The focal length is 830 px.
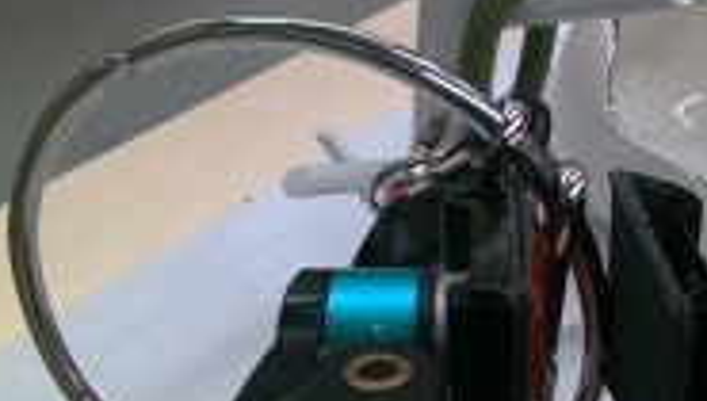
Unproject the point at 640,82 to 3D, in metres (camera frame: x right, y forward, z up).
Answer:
(0.132, 0.366, 0.055)

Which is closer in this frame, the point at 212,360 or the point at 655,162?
the point at 655,162

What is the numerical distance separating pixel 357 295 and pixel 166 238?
31.9 centimetres

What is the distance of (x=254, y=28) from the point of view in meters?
0.12

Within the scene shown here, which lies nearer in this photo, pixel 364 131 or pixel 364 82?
pixel 364 131

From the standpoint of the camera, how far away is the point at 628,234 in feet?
0.31

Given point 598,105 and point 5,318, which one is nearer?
point 598,105

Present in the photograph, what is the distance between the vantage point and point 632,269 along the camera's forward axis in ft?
0.30

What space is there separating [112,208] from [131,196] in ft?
0.03

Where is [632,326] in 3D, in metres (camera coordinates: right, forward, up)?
(0.032, 0.090, -0.014)

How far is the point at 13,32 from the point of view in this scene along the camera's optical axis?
4.688 feet

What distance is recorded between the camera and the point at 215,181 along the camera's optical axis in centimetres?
41.7

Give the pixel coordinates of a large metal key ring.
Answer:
(124, 177)

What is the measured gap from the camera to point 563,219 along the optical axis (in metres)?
0.10

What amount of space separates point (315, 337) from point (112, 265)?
317 millimetres

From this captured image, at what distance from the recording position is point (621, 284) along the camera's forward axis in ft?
0.32

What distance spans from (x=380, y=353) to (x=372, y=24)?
1.456 feet

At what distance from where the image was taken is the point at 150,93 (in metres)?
1.33
